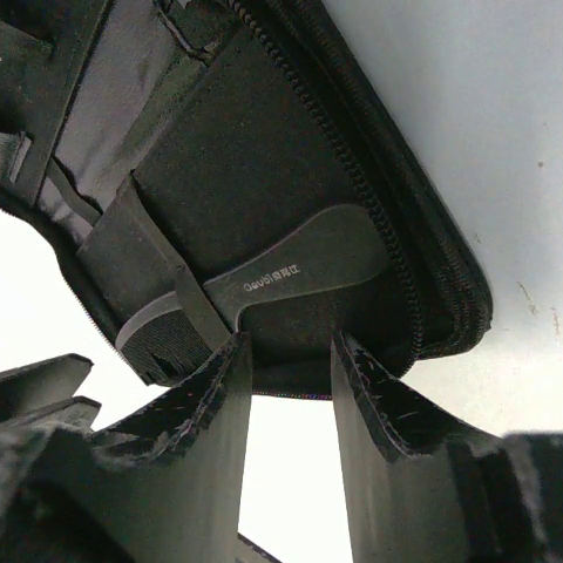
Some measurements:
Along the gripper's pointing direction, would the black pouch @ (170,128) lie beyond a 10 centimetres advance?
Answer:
no
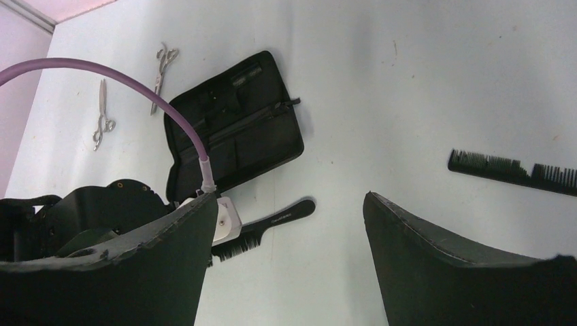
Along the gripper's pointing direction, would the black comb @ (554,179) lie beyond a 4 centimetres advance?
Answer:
yes
